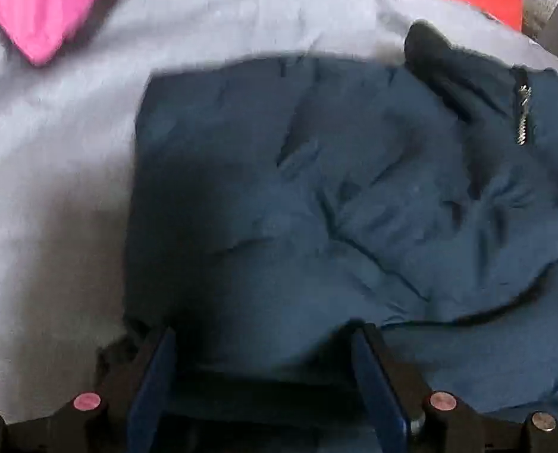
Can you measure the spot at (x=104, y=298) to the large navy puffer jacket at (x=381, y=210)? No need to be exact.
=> Somewhere around 13 cm.
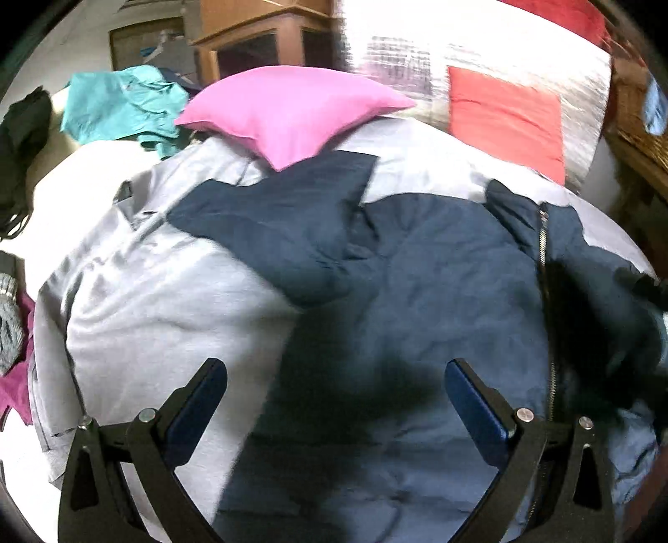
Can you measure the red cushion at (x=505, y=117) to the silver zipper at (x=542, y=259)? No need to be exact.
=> Somewhere around 58 cm.
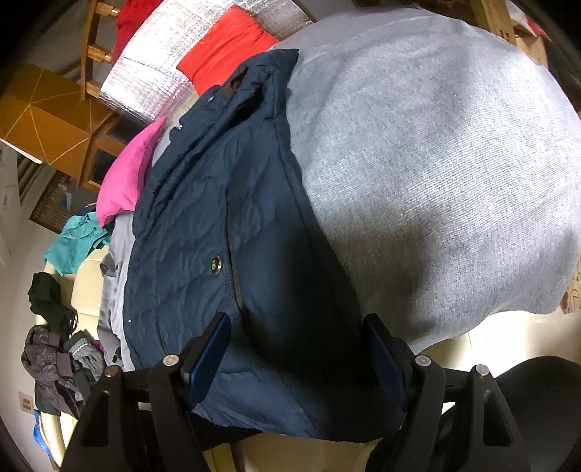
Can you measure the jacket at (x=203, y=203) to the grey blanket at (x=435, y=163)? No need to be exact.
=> Somewhere around 20 cm.
